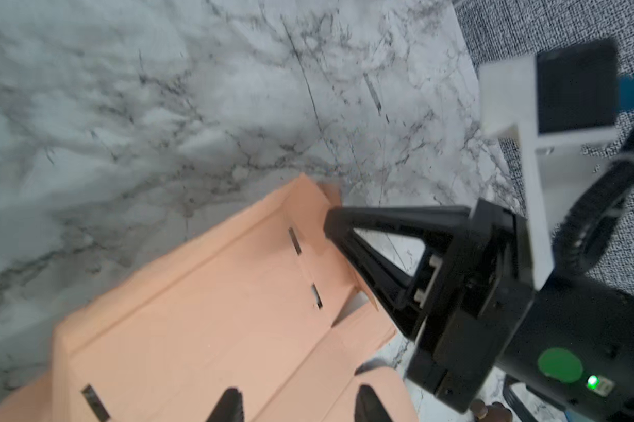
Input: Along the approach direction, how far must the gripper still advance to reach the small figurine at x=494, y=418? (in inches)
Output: Approximately 6.0in
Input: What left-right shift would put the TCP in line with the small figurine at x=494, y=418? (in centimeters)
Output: Right 19.6cm
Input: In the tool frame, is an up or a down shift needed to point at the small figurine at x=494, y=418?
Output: Down
